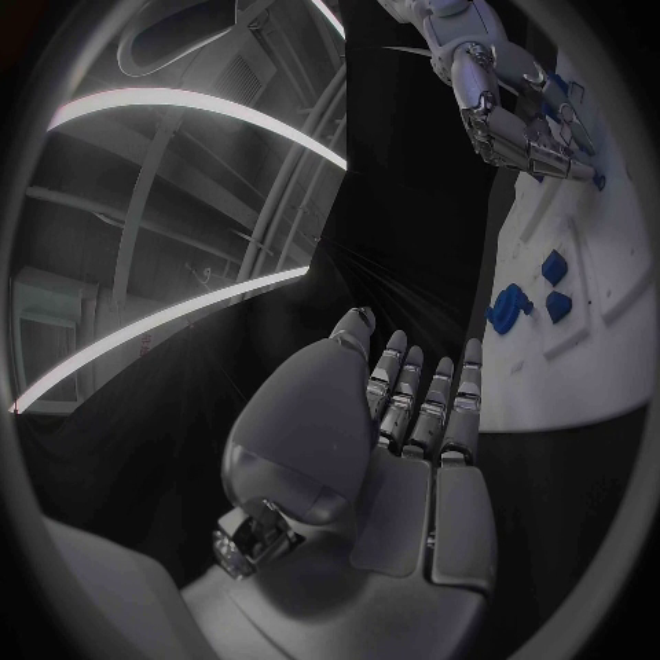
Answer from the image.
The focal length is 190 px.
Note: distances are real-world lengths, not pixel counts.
1. Distance, point (172, 272) to point (227, 151)?
1.3 metres
2. Between point (242, 153) and point (231, 142), how far is it?
0.2 metres
3. Of point (498, 366) and point (231, 142), is the latter farther from the camera?
yes
